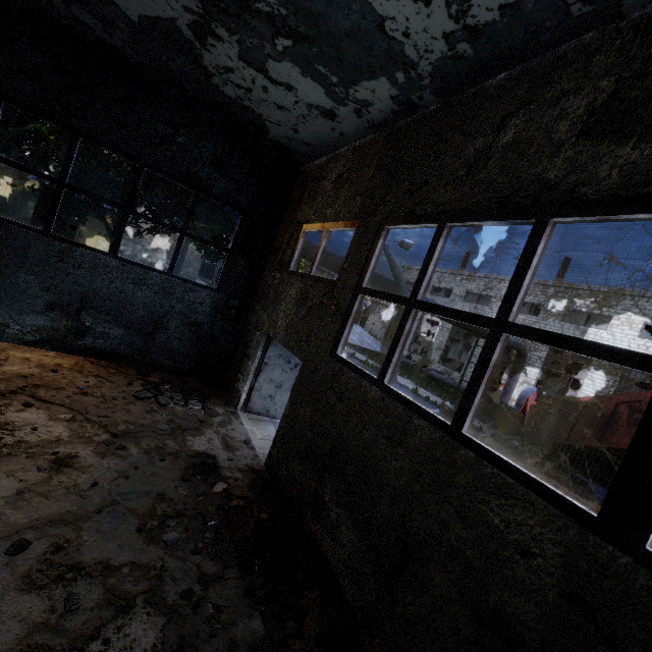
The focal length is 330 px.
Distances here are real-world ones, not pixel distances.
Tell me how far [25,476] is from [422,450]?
4.98 meters

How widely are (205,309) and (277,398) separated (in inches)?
130

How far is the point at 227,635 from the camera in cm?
325

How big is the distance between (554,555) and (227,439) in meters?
5.93

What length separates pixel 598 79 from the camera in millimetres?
3070

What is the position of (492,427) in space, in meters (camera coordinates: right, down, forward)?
(10.14, 6.17, 19.84)

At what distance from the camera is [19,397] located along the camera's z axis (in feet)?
18.7

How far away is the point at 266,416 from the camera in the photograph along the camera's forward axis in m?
8.77

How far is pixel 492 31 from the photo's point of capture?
3.62 m

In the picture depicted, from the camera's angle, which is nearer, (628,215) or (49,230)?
(628,215)

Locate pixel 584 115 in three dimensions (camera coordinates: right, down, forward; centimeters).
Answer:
(245, -199, 309)

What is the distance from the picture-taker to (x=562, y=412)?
10.5m

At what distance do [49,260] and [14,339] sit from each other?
201cm

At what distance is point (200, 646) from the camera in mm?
3072

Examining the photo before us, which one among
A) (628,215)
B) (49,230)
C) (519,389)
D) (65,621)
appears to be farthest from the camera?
(519,389)

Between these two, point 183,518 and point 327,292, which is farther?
point 327,292

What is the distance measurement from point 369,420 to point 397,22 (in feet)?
16.2

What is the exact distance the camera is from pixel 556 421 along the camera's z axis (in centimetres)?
1064

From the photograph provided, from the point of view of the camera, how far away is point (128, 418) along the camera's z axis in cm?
633

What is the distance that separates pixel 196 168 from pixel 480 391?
8.51 m

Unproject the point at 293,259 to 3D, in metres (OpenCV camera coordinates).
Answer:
(-0.82, -1.70, 8.28)

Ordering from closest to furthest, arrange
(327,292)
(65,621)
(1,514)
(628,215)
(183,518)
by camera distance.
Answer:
(628,215), (65,621), (1,514), (183,518), (327,292)

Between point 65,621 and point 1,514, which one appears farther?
point 1,514
